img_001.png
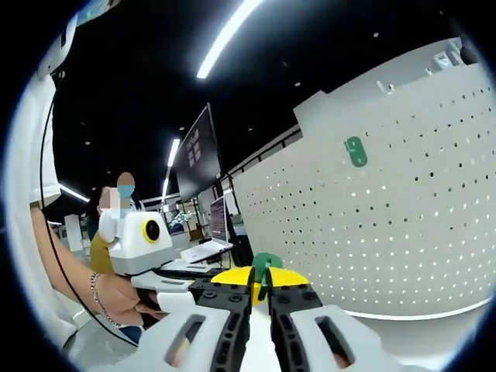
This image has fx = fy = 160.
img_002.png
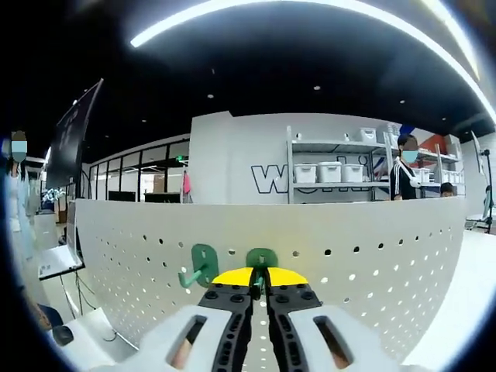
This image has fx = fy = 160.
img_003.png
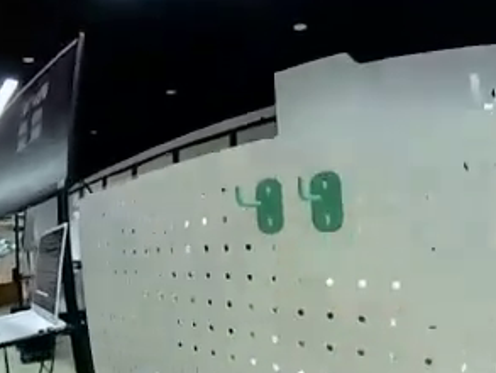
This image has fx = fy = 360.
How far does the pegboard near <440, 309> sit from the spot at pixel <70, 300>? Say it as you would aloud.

Ninety centimetres.

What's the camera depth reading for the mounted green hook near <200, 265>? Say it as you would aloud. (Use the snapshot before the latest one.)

Thirteen centimetres.

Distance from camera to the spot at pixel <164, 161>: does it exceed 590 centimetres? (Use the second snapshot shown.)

Nope.

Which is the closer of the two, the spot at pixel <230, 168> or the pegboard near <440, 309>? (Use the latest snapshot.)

The pegboard near <440, 309>.

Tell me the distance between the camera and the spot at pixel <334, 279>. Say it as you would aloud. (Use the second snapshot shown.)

Eleven centimetres.

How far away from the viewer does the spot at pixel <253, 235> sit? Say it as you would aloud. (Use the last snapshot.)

Thirty centimetres.

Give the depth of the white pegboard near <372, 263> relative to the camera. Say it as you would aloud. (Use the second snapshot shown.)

Eleven centimetres.

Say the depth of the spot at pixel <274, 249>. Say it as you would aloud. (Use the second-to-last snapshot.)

Twelve centimetres.

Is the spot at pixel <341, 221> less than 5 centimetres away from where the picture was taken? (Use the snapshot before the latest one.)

Nope.

